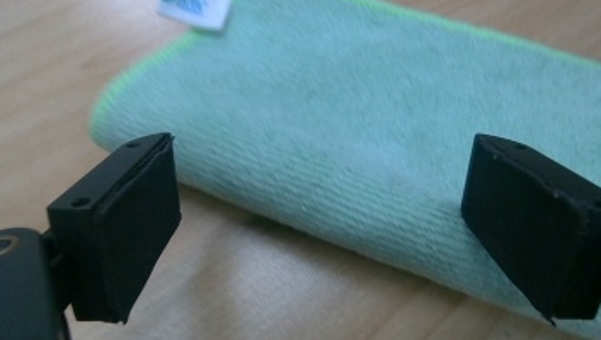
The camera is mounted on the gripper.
| the small white label seen at column 194, row 4 depth (from camera) (centimeters) | 16.2 |
| pixel column 433, row 28 depth beyond pixel column 509, row 121 (centimeters) | 2.8 |
| the cloth seen at column 380, row 135 distance to camera (centimeters) | 13.1 |
| farther object (pixel column 380, row 264 | pixel column 465, row 269) | pixel column 380, row 264 |
| distance from camera to pixel column 324, row 109 (centimeters) | 13.9 |
